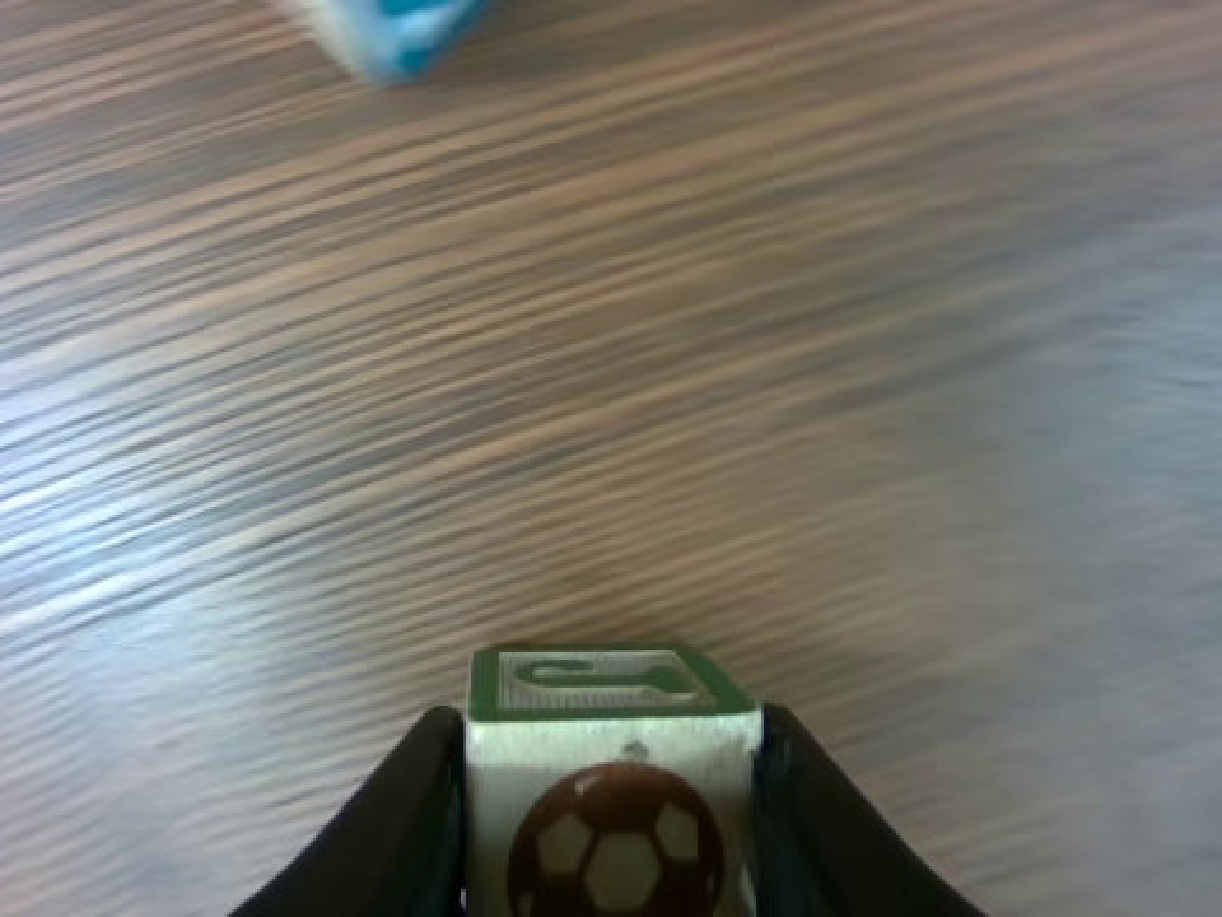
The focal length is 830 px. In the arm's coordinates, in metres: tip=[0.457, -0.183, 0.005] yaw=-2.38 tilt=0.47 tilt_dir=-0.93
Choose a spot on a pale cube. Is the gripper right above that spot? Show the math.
Pale cube: at (617, 829)
Going straight down, the gripper lands at: (604, 752)
Error right in the picture ≈ 0.000 m
Error up in the picture ≈ -0.001 m
Picture right, in the arm's axes = (cos(yaw), sin(yaw)) = (cos(-2.38), sin(-2.38)) = (-0.724, -0.690)
Picture up, in the arm's axes = (-sin(yaw), cos(yaw)) = (0.690, -0.724)
Move = error right × picture right + error up × picture up = 0.000 × (-0.724, -0.690) + (-0.001) × (0.690, -0.724) = (-0.001, 0.001) m
New position = tip + move = (0.457, -0.183) + (-0.001, 0.001) = (0.456, -0.182) m
Distance to move = √((-0.001)² + 0.001²) = 0.001 m
Lined up (within 0.02 m)? 0.001 < 0.02, so yes
